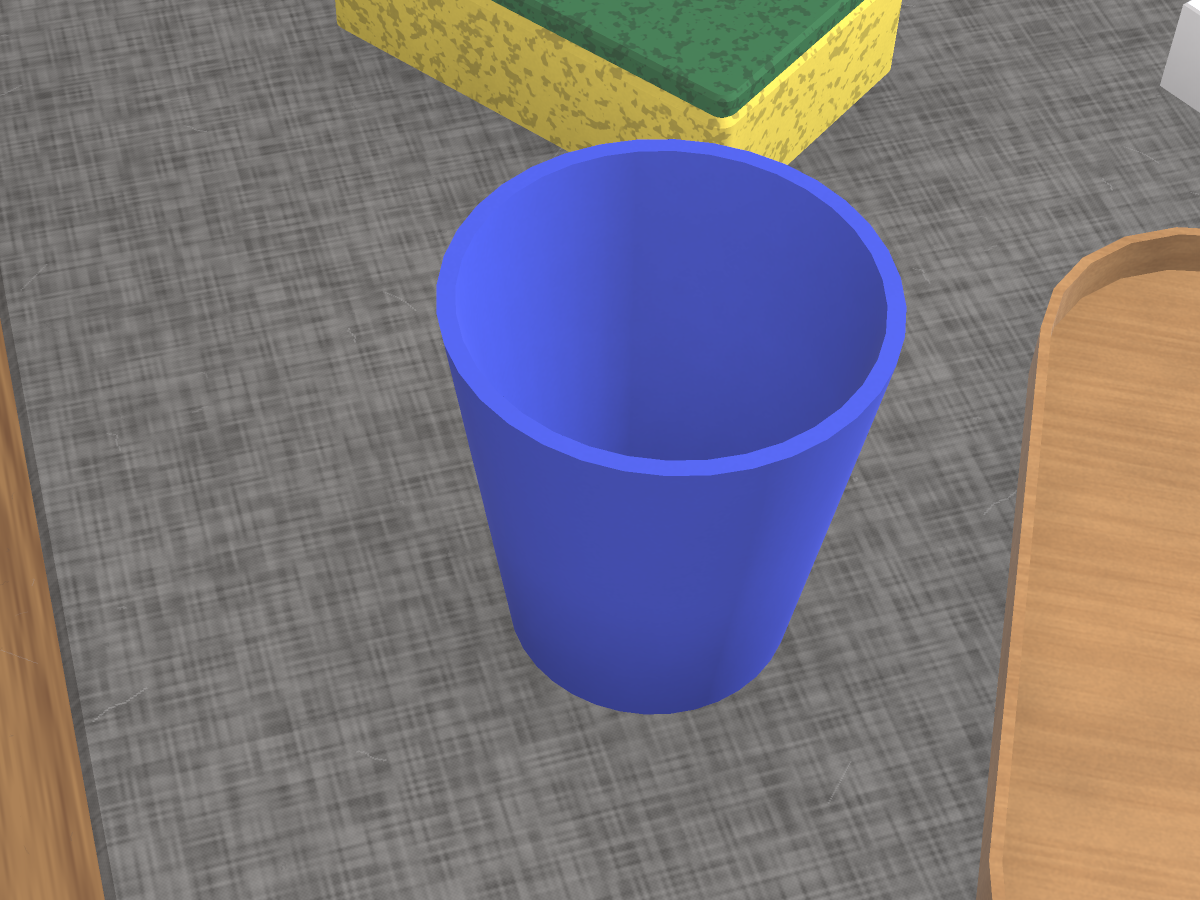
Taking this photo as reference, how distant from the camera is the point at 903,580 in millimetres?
407

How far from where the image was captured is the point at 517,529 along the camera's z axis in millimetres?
352

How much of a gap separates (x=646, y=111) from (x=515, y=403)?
10.0 centimetres

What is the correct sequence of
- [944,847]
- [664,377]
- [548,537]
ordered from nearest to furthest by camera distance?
[548,537] → [944,847] → [664,377]

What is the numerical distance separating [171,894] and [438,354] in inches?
5.09

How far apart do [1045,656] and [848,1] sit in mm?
152

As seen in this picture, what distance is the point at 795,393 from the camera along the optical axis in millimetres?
382

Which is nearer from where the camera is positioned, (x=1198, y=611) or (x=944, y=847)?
(x=944, y=847)

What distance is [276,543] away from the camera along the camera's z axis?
40.8 centimetres

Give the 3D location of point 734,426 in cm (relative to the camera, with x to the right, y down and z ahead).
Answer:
(2.5, -0.4, 39.8)

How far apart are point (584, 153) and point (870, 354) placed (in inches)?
2.34

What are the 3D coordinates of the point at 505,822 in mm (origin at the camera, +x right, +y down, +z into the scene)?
(-16, 64, 371)

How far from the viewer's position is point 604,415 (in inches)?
15.76

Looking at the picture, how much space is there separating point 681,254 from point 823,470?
6.2 cm

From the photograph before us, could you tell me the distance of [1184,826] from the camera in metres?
0.370

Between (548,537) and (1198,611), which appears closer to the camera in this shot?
(548,537)

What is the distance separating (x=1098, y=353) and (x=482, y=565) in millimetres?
135

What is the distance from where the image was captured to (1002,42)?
0.511 meters

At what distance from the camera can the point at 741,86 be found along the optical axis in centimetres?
44.0

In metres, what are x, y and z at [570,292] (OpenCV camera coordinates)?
(-0.005, -0.027, 0.378)

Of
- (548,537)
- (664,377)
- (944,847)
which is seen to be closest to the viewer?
(548,537)

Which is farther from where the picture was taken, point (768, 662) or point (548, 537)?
point (768, 662)

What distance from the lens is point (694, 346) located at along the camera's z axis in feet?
1.282
